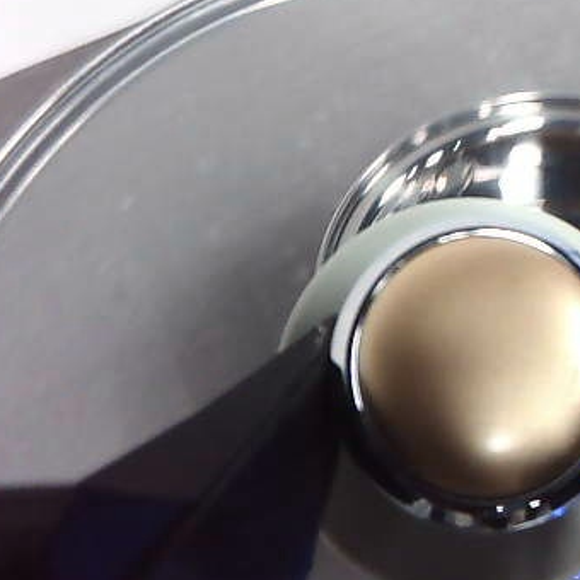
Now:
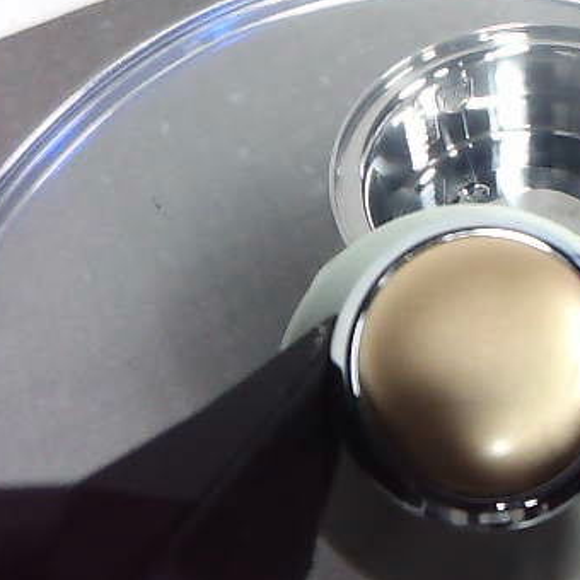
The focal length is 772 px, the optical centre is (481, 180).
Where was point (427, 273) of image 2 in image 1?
moved
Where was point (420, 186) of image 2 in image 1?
hidden
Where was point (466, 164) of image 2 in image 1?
hidden
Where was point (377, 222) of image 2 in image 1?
hidden
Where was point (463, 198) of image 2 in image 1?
hidden
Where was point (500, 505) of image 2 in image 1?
moved
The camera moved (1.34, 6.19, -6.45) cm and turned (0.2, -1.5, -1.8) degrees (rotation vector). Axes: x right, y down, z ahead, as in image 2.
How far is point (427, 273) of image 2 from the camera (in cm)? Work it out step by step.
In image 1: it moved, so can't triangulate
Depth ≈ 10.0 cm
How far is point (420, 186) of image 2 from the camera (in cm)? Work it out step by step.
In image 1: hidden, so can't triangulate
Depth ≈ 49.6 cm
